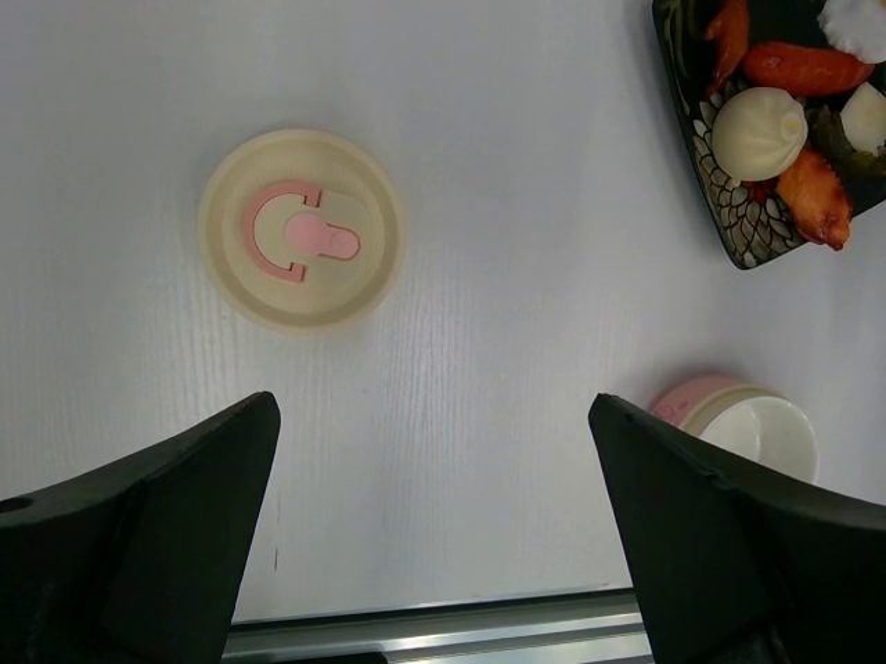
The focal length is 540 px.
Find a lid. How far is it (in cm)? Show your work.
Position in the image: (302, 224)
Endpoints: (200, 231), (404, 231)
Apparent size = 404 - 200 = 204 px
True size: about 11.3 cm
Depth = focal length * true size / apparent size = 540 * 11.3 / 204 = 29.9 cm
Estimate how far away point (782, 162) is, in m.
0.344
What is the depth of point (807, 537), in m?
0.063
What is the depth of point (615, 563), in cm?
40.6
